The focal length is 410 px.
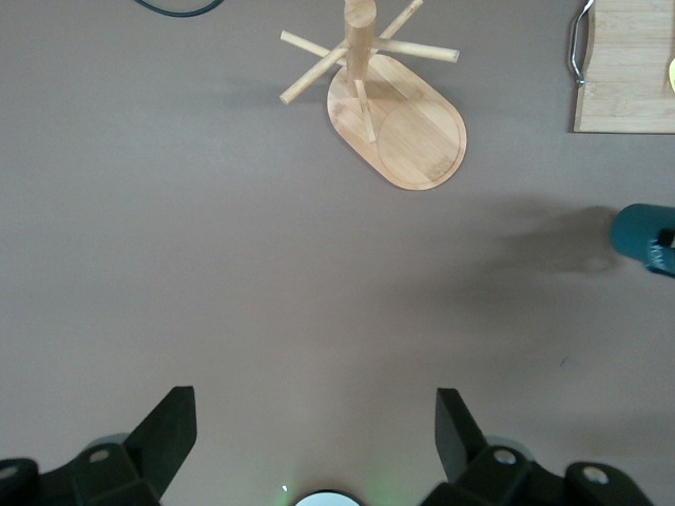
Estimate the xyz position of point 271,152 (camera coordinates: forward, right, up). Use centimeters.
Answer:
(60.2, -10.2, 15.5)

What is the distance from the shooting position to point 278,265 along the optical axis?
0.635 metres

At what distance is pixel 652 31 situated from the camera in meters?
0.547

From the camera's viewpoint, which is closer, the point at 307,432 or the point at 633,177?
the point at 633,177

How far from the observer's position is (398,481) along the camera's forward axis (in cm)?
70.7

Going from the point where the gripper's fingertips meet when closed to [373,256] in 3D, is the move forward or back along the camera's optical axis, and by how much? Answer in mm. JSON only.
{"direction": "forward", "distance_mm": 466}

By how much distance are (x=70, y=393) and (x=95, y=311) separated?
15.8cm

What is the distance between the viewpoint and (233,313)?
2.136 ft

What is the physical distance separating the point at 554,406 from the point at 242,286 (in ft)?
1.802

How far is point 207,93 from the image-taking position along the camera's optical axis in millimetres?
587

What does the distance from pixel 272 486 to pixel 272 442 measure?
0.089m

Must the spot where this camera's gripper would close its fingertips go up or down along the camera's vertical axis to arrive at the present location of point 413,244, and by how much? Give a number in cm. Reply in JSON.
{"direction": "up", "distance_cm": 8.3}

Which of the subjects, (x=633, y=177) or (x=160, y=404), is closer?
(x=160, y=404)

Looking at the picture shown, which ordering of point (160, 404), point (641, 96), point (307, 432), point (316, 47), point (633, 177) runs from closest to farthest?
1. point (160, 404)
2. point (316, 47)
3. point (641, 96)
4. point (633, 177)
5. point (307, 432)

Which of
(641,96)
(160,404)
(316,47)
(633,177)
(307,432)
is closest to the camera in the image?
(160,404)

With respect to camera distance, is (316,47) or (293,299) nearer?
(316,47)

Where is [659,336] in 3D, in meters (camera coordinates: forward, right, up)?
(0.648, 0.510, -0.127)

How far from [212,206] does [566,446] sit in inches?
27.78

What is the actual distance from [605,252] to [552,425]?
0.300 meters

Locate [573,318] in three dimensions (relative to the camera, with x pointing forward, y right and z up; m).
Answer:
(0.644, 0.369, -0.097)

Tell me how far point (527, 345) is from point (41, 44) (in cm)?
85.4

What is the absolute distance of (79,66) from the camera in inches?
22.92

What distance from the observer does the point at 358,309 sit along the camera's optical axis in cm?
64.7

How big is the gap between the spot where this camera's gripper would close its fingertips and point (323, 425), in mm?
569

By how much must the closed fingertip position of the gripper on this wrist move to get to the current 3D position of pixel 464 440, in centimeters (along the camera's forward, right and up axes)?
(-4.8, 4.6, 1.0)

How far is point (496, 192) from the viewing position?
608mm

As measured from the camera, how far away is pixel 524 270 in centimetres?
63.0
